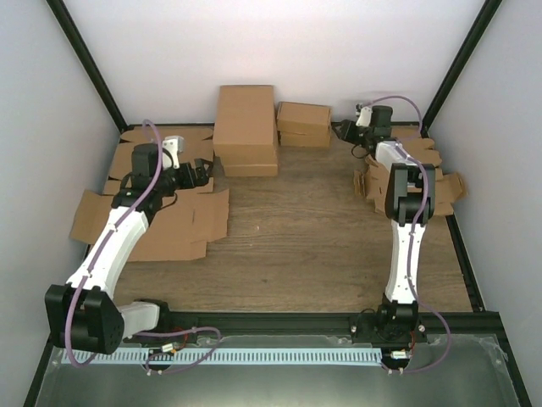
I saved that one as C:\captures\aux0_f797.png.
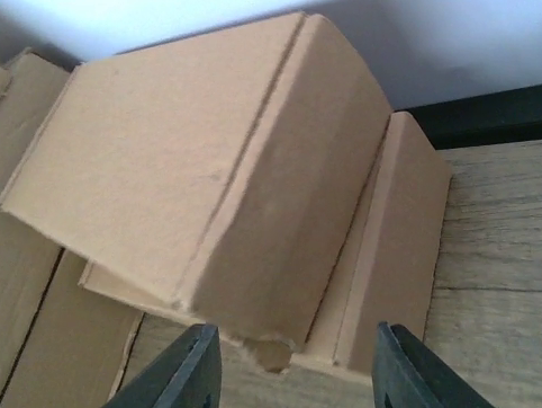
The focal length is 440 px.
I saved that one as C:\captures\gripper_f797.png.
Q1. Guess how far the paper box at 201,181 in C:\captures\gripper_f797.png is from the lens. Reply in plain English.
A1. Estimated at 12.6 cm.

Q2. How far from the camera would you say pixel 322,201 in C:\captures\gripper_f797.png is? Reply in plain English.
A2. 13.5 cm from the camera.

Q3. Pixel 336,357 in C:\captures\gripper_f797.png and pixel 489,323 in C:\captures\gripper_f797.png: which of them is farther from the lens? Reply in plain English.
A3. Probably pixel 489,323 in C:\captures\gripper_f797.png.

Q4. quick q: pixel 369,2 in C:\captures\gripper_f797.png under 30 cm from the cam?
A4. yes

